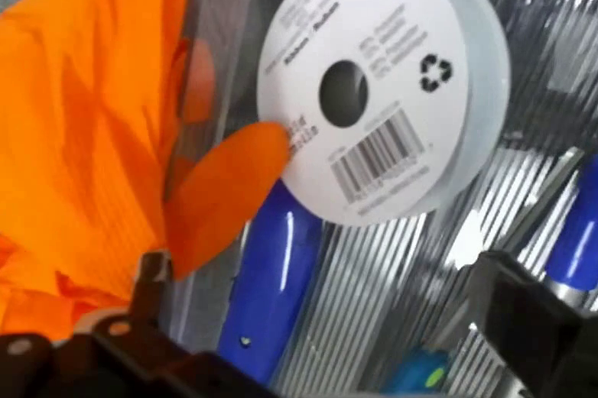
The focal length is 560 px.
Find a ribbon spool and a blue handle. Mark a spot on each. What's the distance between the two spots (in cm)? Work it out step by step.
Ribbon spool: pixel (407, 114), depth ≈ 16.3 cm
Blue handle: pixel (270, 286), depth ≈ 22.1 cm
Gap in the image plane ≈ 6.8 cm
Depth gap = 22.1 - 16.3 = 5.8 cm
Distance = √(gap in the image plane² + depth gap²) = √(6.8² + 5.8²) = 8.9 cm
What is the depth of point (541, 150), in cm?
20.4
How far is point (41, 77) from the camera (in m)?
0.168
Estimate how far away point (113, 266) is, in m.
0.167
